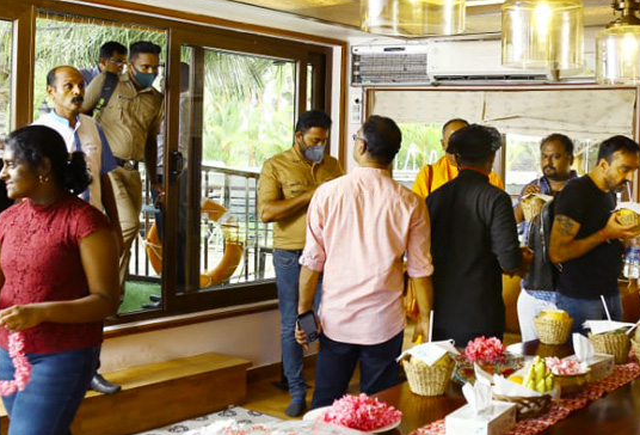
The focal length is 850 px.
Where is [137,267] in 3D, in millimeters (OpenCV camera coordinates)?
(-1133, 306, 5434)

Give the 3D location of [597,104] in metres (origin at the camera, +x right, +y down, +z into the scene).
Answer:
(1.84, -0.75, 5.47)

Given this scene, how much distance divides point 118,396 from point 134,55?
2.01 meters

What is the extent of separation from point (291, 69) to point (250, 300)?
174 cm

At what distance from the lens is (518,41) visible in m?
2.57

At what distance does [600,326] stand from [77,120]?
114 inches

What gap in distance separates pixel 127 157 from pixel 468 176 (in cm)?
251

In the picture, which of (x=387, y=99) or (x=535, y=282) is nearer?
(x=535, y=282)

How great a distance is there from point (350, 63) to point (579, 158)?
1.91 m

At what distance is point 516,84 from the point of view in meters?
5.81

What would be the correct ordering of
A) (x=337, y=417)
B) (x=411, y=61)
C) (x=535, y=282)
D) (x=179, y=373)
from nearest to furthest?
1. (x=337, y=417)
2. (x=535, y=282)
3. (x=179, y=373)
4. (x=411, y=61)

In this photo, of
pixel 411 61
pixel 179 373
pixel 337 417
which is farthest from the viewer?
pixel 411 61

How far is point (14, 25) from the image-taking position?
463cm

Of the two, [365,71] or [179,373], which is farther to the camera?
[365,71]

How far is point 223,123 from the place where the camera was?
19.1 feet

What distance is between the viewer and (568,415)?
2.40 m

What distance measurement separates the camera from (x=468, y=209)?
11.0 ft

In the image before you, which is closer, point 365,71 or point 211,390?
point 211,390

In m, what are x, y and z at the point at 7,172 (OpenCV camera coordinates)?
(-0.93, -0.14, 2.63)

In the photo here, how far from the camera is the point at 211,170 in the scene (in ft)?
18.9

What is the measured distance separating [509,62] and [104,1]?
303cm

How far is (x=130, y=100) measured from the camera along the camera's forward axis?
5198 mm

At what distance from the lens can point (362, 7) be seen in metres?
2.12
